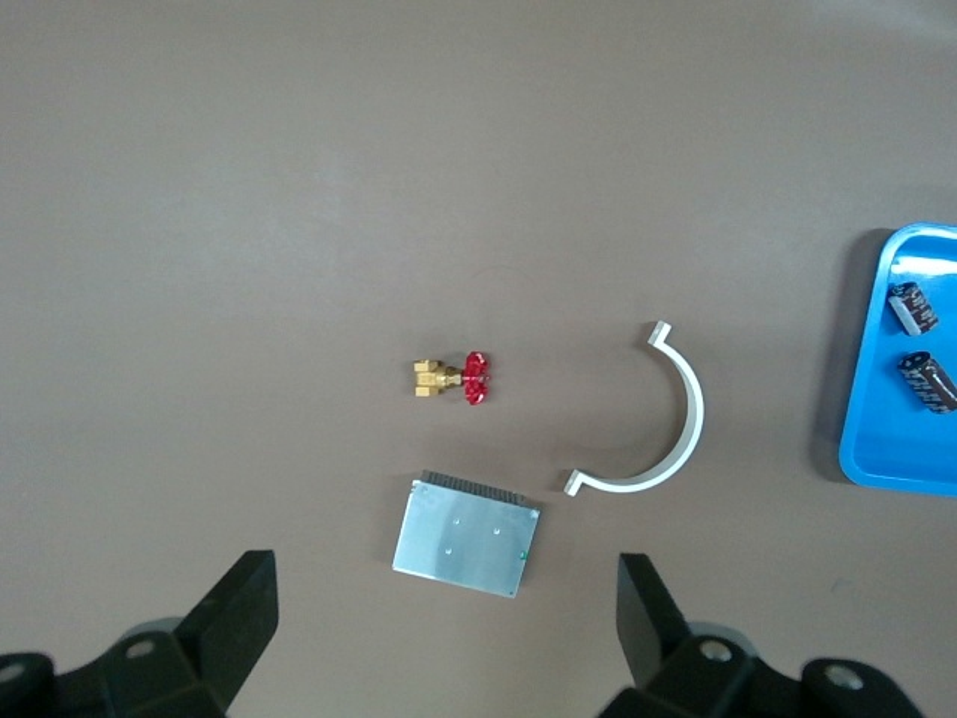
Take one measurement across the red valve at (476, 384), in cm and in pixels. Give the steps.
Actual span: about 5.0 cm
Edge pixels: (476, 352), (476, 404)
Span in the image = 404 - 352 = 52 px
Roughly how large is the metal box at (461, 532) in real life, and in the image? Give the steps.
Actual span: about 12.8 cm
Edge pixels: (405, 518), (528, 549)
Span in the image = sqrt((528 - 405)^2 + (549 - 518)^2) = 127 px
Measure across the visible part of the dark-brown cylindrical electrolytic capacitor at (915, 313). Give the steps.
Actual span: about 5.2 cm
Edge pixels: (898, 284), (925, 330)
Span in the image = sqrt((925 - 898)^2 + (330 - 284)^2) = 53 px
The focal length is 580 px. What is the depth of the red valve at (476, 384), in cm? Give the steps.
Depth = focal length * actual span / span in the image = 580 * 5.0 / 52 = 55.8 cm
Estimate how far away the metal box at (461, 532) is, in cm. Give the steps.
Depth = focal length * actual span / span in the image = 580 * 12.8 / 127 = 58.5 cm
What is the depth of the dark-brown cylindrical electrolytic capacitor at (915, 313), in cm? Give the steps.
Depth = focal length * actual span / span in the image = 580 * 5.2 / 53 = 56.9 cm
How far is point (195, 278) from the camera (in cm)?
58.7
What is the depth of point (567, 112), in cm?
56.3
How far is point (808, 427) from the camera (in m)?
0.604
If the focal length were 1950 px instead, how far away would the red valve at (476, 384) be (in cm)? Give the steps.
Depth = focal length * actual span / span in the image = 1950 * 5.0 / 52 = 187.5 cm
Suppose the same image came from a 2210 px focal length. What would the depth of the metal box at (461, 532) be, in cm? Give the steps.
Depth = focal length * actual span / span in the image = 2210 * 12.8 / 127 = 222.7 cm
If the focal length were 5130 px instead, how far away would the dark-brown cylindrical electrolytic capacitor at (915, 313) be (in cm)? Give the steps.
Depth = focal length * actual span / span in the image = 5130 * 5.2 / 53 = 503.3 cm
